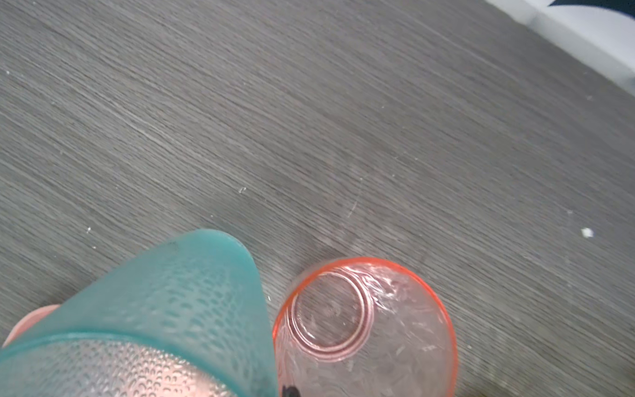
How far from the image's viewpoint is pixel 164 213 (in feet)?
0.699

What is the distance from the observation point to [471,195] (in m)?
0.247

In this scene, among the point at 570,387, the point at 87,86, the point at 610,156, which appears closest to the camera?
the point at 87,86

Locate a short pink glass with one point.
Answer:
(365, 362)

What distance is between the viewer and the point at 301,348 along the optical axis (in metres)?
0.217

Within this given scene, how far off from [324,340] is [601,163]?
0.810 ft

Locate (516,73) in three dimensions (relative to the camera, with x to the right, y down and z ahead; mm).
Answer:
(150, -88, 263)

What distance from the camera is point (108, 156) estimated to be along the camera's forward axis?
0.211 metres

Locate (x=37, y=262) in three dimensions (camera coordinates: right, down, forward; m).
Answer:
(-0.198, 0.042, 0.197)

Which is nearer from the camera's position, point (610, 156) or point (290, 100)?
point (290, 100)

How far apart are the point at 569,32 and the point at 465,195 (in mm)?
159

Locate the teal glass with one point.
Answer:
(129, 366)

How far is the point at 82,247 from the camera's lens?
0.663ft

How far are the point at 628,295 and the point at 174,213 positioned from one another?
345mm

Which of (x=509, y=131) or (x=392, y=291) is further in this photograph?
(x=509, y=131)

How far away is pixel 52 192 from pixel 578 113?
396 millimetres

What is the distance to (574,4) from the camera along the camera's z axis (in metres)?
0.280

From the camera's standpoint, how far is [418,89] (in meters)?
0.250

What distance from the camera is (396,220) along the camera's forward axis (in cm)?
23.7
